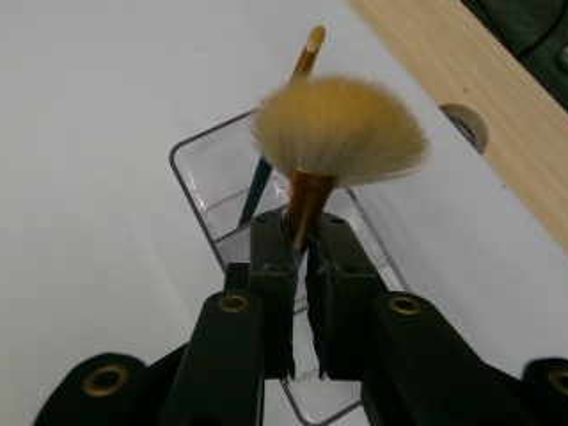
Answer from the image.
Q: Compare the depth of the point at (389, 63) and the point at (402, 132); which is closer to the camera?
A: the point at (402, 132)
Q: Compare the depth of the point at (352, 307) and the point at (31, 345); which is closer to the camera?
A: the point at (352, 307)
Q: The point at (467, 194): more than 40 centimetres from the lens or not? Write 1 for yes and 0 for no.
A: 0
Q: From the camera, how far is the point at (181, 196)? A rough figure will do.
A: approximately 26 centimetres
Q: i need the depth for the point at (535, 336)
A rough figure will do.
A: approximately 26 centimetres
Q: I need the actual distance from the point at (31, 345) to the point at (389, 63), not the on-screen one. A rough figure will do.
A: approximately 32 centimetres
Q: What is the true 3D distance from the point at (535, 336) to the point at (402, 132)? A rough figure will do.
A: approximately 24 centimetres
